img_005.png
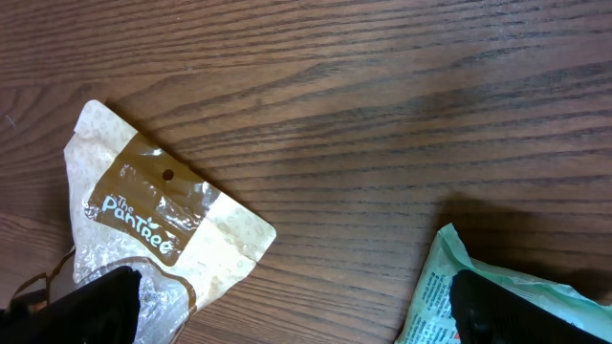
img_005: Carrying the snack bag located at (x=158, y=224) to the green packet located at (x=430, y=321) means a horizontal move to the right in the frame.
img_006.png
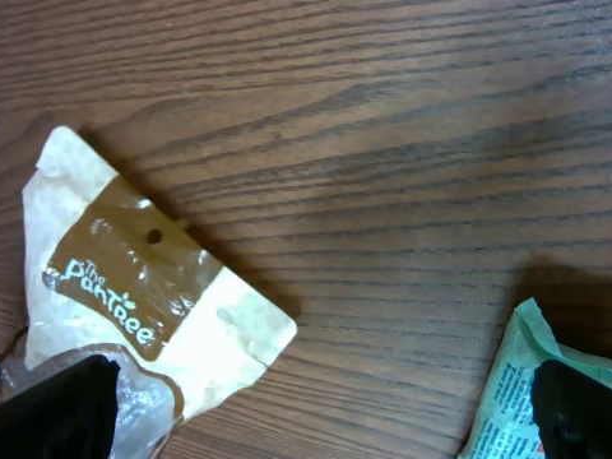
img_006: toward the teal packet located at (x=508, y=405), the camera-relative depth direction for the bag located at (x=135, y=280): closer
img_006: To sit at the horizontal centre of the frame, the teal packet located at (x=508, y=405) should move left.
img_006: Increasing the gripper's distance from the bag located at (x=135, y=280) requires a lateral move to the right.
